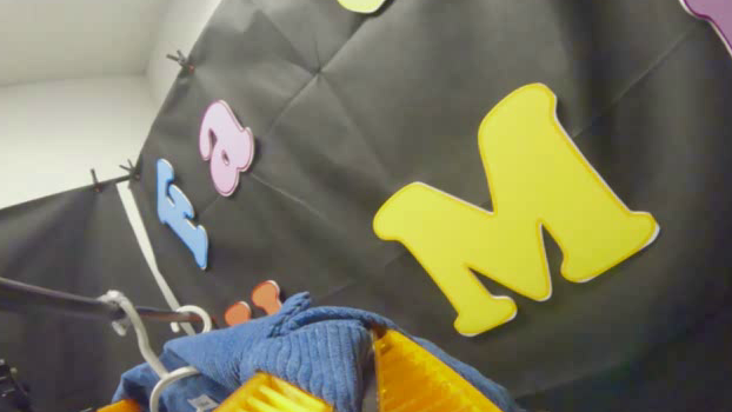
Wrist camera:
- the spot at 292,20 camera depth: 69.1 cm
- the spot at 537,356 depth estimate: 48.6 cm
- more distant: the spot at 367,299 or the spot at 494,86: The spot at 367,299
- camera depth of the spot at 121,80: 205.1 cm
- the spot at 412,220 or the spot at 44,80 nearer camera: The spot at 412,220
